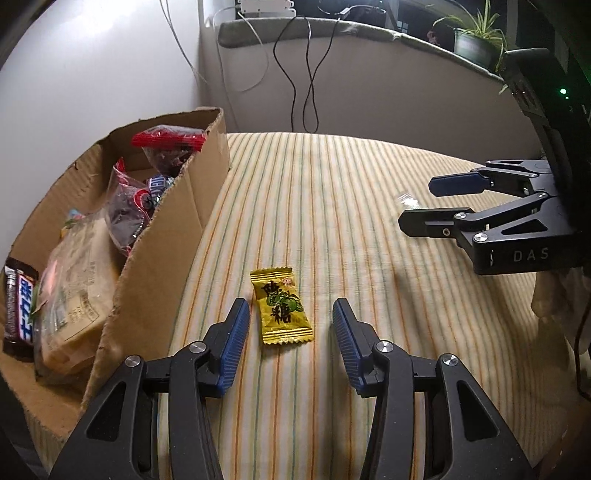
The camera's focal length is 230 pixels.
Tell me the distance from the camera to the yellow wrapped candy located at [282, 306]. Report lengths in centimeters. Roughly is fine.
Answer: 12cm
How far back from the lens is the cardboard box located at [177, 239] (centimeters)? Roughly is fine.
Answer: 12cm
Kindly provide the distance between the point at [269, 340] and the yellow wrapped candy located at [282, 306]. Report lengths in centimeters. Roughly is fine.
Answer: 2cm
the point at [269, 340] vs the striped cloth located at [350, 221], which is further away
Answer: the striped cloth located at [350, 221]
Tell me whether the point at [314, 81] is closer to the camera than the point at [243, 390]. Reply YES or NO.
Answer: NO
How far into the scene is the point at [267, 251], counting from the camera (centimeters)? Roughly is fine.
Answer: 15cm
From the cardboard box located at [177, 239], how far is the striped cloth located at [350, 221] (centimeters)? Roughly is fine.
Answer: 12cm
